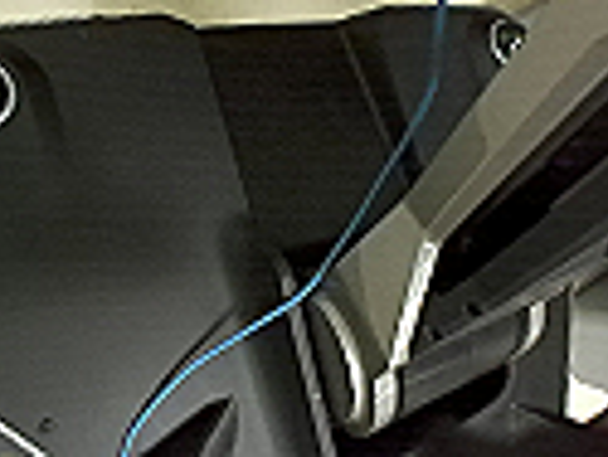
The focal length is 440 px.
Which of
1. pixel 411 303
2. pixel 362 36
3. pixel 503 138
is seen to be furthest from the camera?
pixel 362 36

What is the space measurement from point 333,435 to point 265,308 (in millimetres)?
121

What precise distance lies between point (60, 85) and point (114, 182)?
0.084 meters

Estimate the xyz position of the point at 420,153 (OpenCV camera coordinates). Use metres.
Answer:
(0.122, -0.079, 0.461)

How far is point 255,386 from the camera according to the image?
1.107 feet

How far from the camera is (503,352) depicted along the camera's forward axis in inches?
14.15

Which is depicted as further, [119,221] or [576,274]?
[119,221]

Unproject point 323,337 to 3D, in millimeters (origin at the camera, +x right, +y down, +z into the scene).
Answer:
(14, 79, 320)

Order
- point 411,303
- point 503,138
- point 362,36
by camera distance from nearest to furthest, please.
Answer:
point 503,138 → point 411,303 → point 362,36

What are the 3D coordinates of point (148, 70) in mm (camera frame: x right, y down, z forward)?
(-127, -129, 359)

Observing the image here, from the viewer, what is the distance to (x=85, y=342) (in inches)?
12.24

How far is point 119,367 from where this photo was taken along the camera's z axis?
1.032ft

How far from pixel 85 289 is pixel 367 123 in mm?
324

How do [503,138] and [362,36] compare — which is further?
[362,36]

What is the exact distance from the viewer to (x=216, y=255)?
0.347 metres

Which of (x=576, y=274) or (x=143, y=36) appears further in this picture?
(x=143, y=36)

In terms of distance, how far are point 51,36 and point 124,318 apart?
0.224m

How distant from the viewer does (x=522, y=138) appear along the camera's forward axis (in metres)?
0.190

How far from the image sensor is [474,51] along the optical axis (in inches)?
20.50

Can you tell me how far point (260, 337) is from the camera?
0.339 meters

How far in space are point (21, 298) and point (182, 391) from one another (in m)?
0.128

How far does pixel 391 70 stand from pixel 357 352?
1.003 ft

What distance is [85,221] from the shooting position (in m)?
0.324
